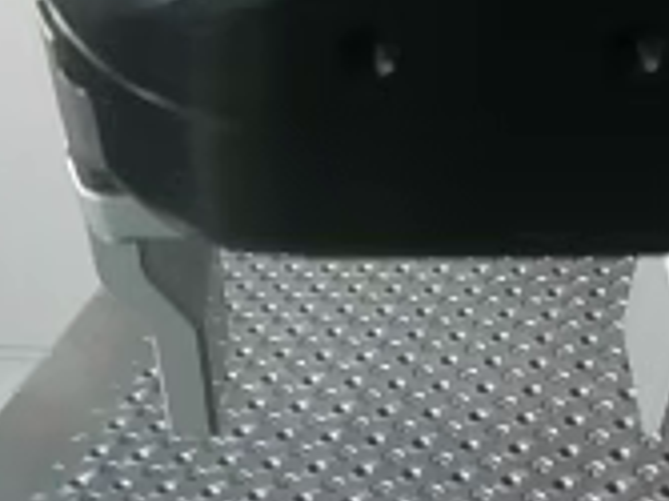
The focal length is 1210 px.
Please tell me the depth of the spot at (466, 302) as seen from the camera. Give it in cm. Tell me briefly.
The spot at (466, 302) has a depth from the camera of 58.5 cm.
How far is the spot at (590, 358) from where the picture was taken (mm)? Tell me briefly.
Seen from the camera, the spot at (590, 358) lies at a depth of 530 mm.
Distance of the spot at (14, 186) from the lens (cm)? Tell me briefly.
The spot at (14, 186) has a depth from the camera of 174.5 cm.
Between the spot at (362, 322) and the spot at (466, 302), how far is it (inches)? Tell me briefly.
Measured in 3D, the distance from the spot at (466, 302) to the spot at (362, 322) is 2.0 in.
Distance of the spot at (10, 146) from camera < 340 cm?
Yes.
